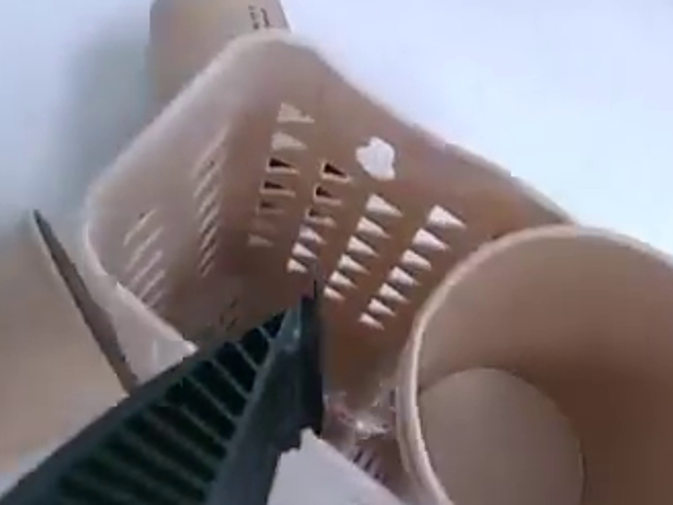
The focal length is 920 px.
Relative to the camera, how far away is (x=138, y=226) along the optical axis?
0.778 feet

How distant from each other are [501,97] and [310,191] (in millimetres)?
148

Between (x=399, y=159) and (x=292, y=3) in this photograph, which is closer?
(x=399, y=159)

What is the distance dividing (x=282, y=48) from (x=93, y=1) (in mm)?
179

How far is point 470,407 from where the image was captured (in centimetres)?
31.5

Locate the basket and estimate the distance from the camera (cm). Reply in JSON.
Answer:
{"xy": [284, 198], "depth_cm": 27.7}

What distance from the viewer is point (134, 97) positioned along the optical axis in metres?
0.359

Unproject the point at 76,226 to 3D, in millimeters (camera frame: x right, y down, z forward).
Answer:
(-94, -10, 341)

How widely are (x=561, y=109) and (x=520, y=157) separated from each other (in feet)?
0.099

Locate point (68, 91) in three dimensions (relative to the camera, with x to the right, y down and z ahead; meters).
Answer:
(-0.103, -0.062, 0.355)

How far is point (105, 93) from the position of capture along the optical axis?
35.7 centimetres

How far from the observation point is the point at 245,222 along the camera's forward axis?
29.7 centimetres

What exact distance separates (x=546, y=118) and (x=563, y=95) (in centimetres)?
1.4

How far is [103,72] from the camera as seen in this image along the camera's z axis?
36.0 cm

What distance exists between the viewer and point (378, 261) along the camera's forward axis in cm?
27.6

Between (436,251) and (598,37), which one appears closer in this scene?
(436,251)

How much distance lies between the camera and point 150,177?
22.6 centimetres
